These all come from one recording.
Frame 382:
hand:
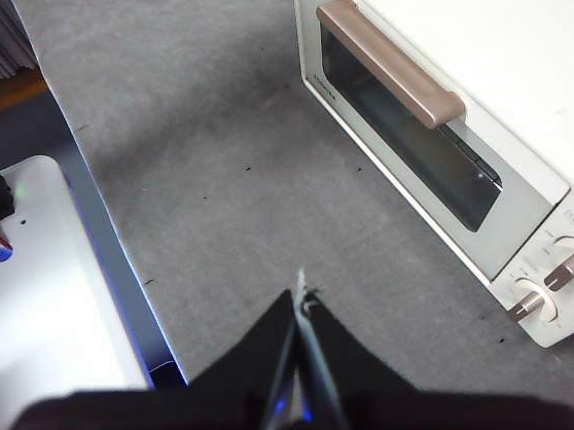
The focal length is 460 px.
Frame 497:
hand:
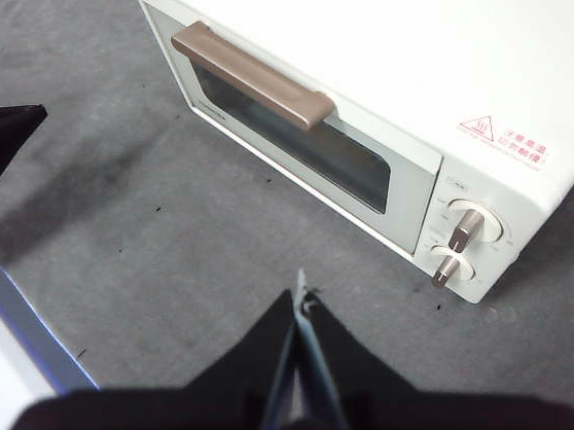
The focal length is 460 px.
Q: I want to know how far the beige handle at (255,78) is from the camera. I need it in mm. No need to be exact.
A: 313 millimeters from the camera.
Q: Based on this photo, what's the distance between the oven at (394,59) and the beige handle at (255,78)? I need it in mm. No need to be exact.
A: Approximately 92 millimeters.
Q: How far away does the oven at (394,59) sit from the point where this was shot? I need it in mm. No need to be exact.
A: The camera is 294 millimeters from the oven at (394,59).
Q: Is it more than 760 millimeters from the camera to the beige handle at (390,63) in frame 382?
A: no
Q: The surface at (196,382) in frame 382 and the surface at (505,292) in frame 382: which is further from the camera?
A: The surface at (505,292) in frame 382 is deeper.
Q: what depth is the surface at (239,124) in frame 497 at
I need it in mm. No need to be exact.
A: 466 millimeters from the camera.
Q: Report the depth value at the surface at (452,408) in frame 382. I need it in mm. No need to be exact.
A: Around 56 millimeters.
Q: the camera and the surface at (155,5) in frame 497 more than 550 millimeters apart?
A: no
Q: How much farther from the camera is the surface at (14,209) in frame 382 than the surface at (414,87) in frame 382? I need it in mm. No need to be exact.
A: It's 215 millimeters deeper.
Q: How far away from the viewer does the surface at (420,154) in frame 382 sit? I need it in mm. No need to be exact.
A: Depth: 382 millimeters.
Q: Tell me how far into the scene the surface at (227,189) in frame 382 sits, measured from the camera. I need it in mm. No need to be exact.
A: Close to 501 millimeters.
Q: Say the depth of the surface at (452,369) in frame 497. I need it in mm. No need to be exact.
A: 394 millimeters from the camera.
